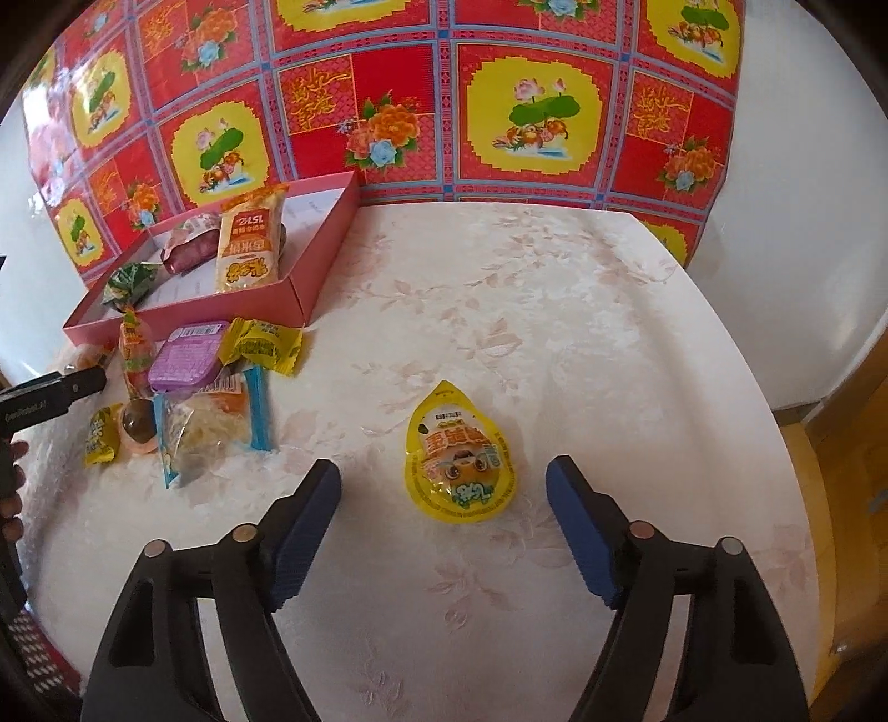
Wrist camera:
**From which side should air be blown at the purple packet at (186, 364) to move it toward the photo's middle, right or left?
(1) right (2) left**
(2) left

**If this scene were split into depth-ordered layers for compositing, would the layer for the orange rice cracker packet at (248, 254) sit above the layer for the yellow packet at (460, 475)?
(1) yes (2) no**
(2) no

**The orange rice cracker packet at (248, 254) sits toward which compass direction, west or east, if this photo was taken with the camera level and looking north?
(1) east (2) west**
(2) west

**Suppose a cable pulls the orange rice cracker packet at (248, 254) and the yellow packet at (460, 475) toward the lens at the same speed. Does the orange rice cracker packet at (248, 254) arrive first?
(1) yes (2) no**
(2) no

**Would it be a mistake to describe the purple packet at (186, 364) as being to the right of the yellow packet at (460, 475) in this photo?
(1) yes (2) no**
(1) yes

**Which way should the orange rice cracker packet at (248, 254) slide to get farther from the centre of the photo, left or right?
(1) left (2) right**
(1) left

